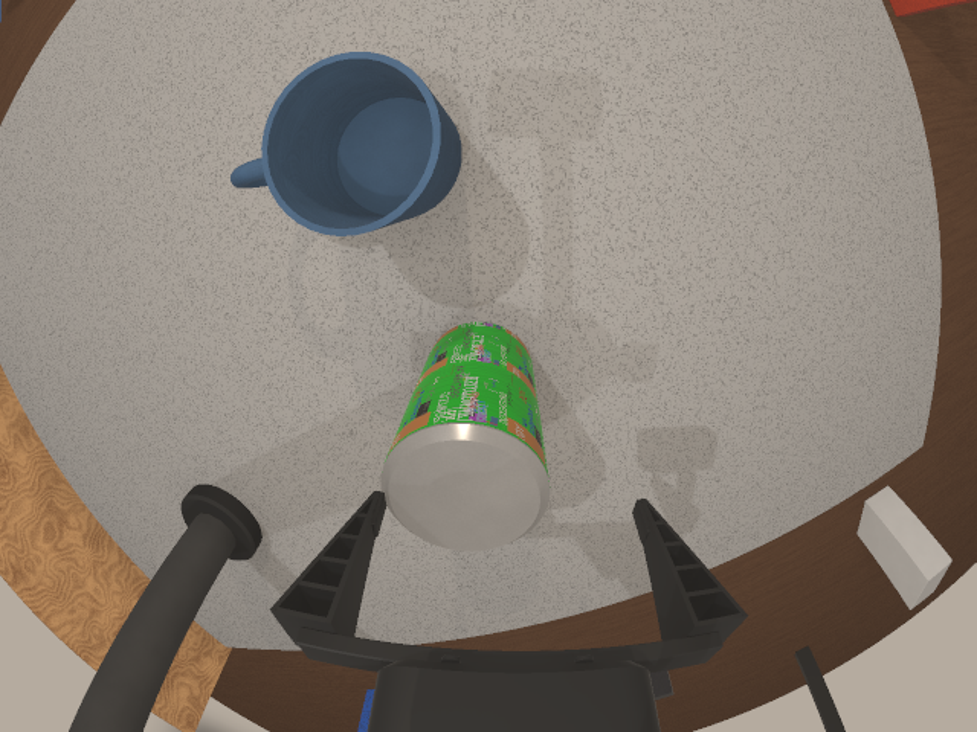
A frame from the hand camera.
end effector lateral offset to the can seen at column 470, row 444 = Left 0.015 metres
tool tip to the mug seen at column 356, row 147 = 0.203 metres
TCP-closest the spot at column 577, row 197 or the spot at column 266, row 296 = The spot at column 577, row 197
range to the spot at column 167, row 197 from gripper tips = 0.302 metres
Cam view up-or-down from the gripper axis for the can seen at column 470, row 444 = Up
